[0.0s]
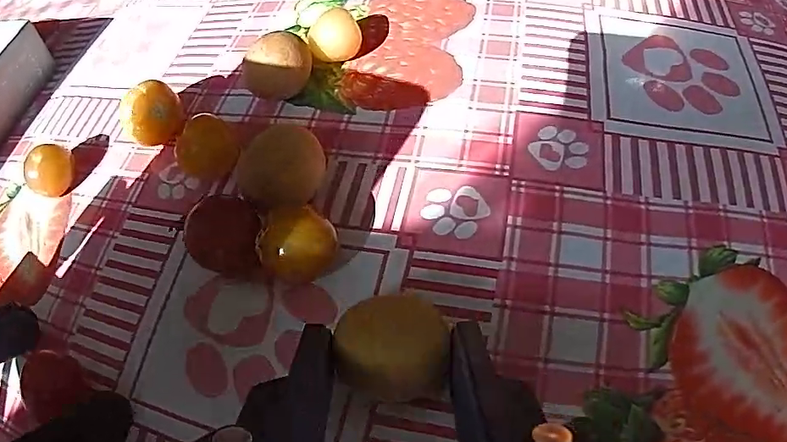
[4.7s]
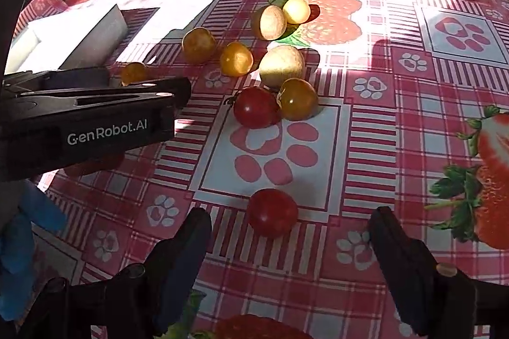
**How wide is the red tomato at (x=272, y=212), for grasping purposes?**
about 2.1 cm

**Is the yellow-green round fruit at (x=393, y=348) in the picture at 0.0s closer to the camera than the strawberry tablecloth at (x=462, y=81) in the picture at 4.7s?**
yep

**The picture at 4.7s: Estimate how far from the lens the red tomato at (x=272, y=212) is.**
about 11.4 cm

